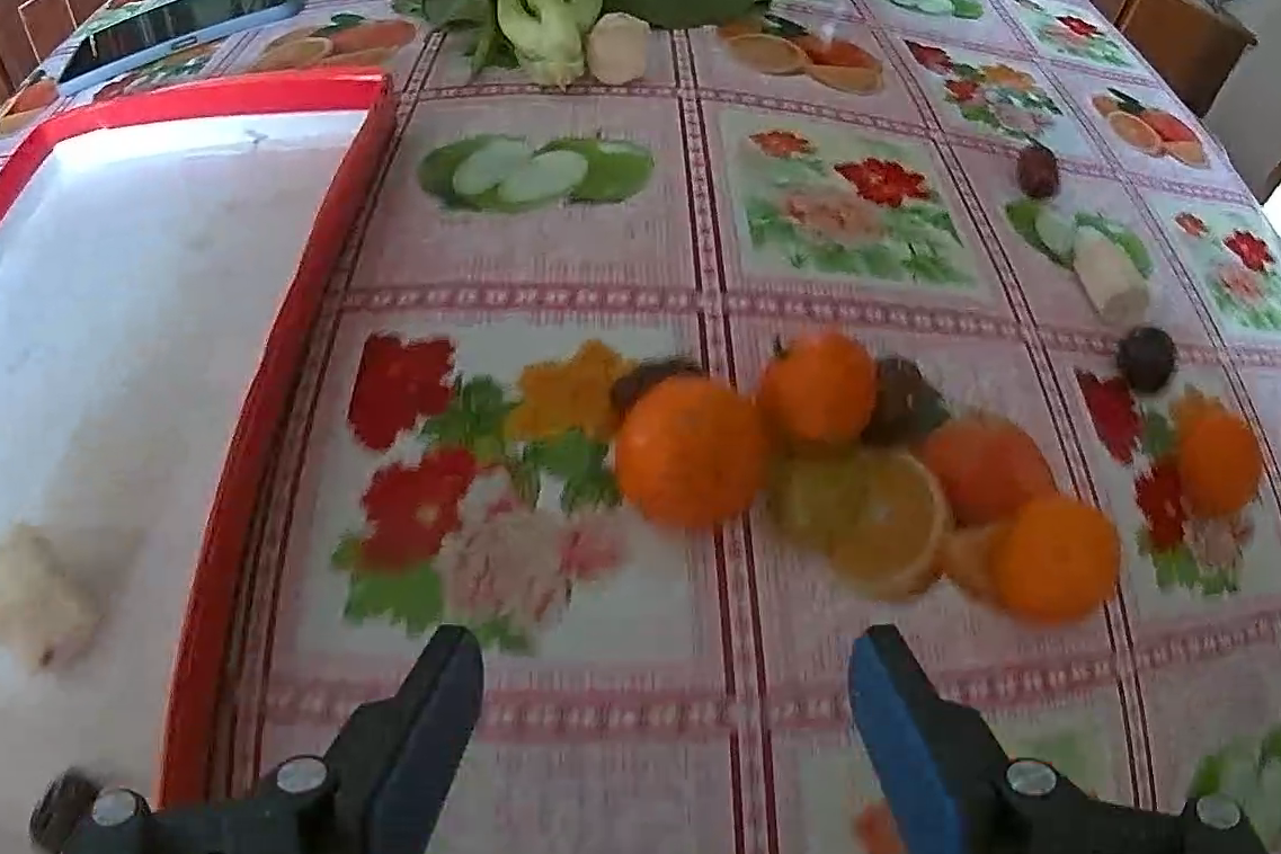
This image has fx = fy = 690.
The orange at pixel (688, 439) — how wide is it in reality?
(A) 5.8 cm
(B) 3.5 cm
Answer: (B)
